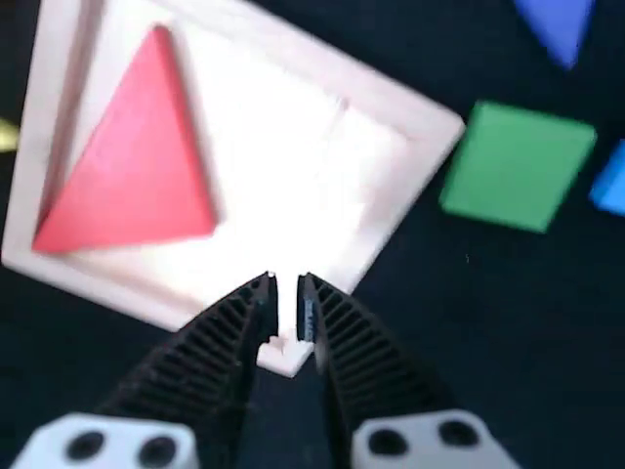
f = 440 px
> 0.05 meters: is the green square at (517, 166) wider than that? Return a boolean.
False
> Give the depth of the red triangle at (137, 166) relative to the camera. Measure in m. Leave out the unit.
0.151
